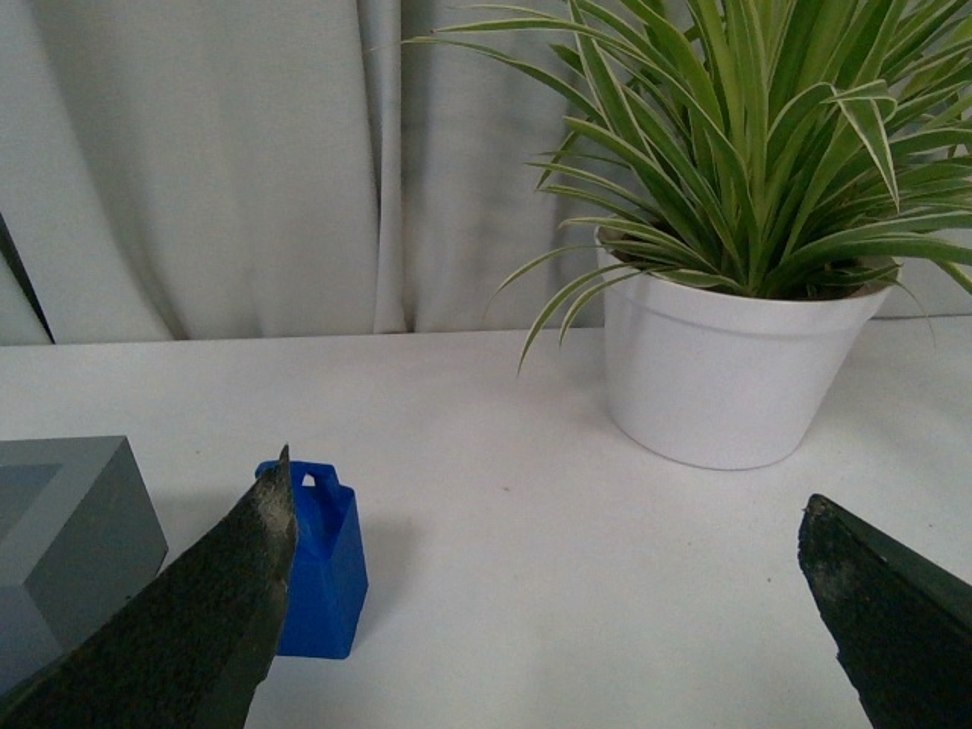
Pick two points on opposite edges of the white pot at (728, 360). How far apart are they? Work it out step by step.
Actual size ~ 14.3 cm
Edges: (604, 369), (832, 379)
Size in the image = sqrt((832 - 604)**2 + (379 - 369)**2) = 228 px
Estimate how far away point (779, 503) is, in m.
0.374
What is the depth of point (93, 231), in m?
0.487
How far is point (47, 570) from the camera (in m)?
0.231
